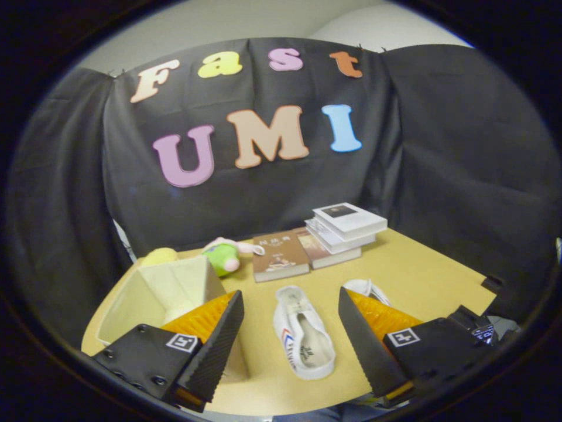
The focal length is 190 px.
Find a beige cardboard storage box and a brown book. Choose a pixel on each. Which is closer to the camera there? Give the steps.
Beige cardboard storage box: pixel (168, 288), depth ≈ 36.0 cm
Brown book: pixel (283, 262), depth ≈ 55.0 cm
Depths: 36.0 < 55.0
Closer to the camera: beige cardboard storage box
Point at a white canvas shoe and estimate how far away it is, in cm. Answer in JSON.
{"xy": [298, 324], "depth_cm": 27.9}
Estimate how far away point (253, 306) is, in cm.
42.4
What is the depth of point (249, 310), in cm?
40.9
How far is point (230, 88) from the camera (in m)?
0.728
